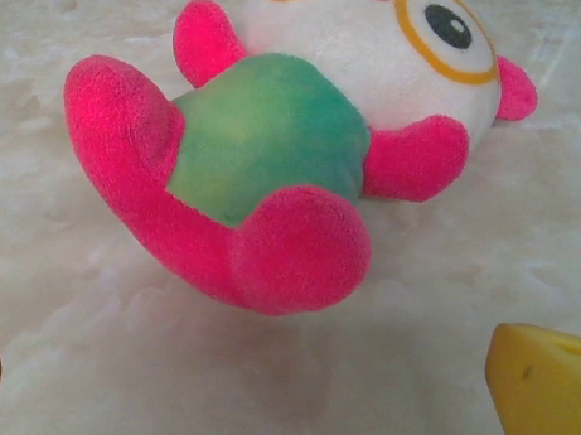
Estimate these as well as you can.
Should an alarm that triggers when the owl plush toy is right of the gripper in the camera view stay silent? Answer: no
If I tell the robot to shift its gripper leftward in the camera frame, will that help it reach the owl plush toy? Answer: no
